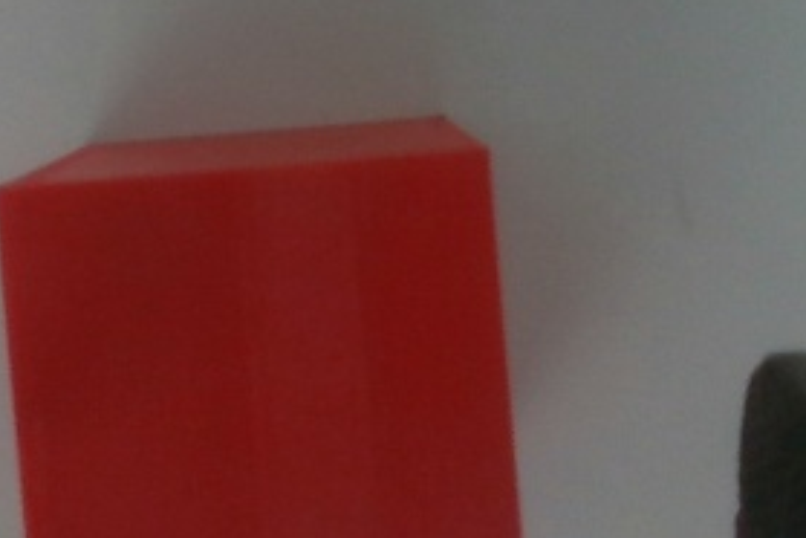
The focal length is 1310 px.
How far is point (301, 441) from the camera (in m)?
0.135
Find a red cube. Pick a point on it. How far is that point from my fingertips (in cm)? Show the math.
Where the fingertips would meet: pixel (357, 477), depth ≈ 11.9 cm
Red cube: pixel (267, 420), depth ≈ 13.4 cm
Ahead = object depth - fingertip depth = 13.4 - 11.9 = 1.5 cm
Right of the fingertips ≈ -0.9 cm
Down from the fingertips ≈ -0.2 cm
Total distance = √(ahead² + right² + down²) = √(1.5² + (-0.9)² + (-0.2)²) = 1.8 cm
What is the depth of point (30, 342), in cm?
13.5
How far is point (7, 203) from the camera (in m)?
0.142
